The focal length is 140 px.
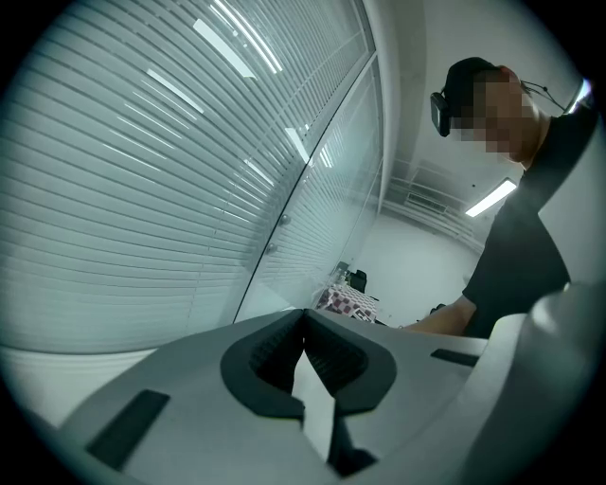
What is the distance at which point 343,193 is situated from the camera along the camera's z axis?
893 millimetres

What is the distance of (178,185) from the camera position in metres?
0.20

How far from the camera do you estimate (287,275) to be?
0.69 meters

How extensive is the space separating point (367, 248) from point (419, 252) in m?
1.45

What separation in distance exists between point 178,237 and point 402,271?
429.6 centimetres

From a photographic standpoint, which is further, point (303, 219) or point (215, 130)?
point (303, 219)

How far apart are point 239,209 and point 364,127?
97.5 cm

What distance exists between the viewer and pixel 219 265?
0.35 meters

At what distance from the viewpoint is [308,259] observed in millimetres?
829

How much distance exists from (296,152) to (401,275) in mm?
4088

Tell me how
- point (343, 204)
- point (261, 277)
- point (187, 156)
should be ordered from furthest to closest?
point (343, 204)
point (261, 277)
point (187, 156)

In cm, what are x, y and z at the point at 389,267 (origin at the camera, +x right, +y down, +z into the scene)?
(228.4, 70.2, 348.7)

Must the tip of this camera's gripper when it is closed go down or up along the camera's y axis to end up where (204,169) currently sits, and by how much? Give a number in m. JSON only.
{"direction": "up", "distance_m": 0.194}

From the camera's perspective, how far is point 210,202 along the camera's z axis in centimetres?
26.7

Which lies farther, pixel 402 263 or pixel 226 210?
pixel 402 263

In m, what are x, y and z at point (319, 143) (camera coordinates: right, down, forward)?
(0.051, -0.335, 0.430)

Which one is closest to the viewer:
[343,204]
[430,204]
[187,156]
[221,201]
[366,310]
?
[187,156]

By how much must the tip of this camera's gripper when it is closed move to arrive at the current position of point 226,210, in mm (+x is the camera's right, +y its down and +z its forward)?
(-191, -126, 198)

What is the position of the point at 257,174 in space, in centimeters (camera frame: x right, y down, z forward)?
(-12.1, -17.0, 33.4)

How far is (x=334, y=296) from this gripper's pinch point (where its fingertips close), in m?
1.72

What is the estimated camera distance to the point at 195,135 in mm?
181

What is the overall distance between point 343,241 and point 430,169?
2844mm

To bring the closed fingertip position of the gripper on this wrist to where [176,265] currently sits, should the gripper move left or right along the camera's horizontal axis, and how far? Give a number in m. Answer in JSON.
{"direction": "left", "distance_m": 0.285}

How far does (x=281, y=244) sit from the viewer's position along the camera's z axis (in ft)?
1.80

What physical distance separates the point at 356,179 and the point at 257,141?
0.92m

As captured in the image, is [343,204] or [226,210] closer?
[226,210]

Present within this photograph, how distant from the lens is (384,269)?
3.52 m
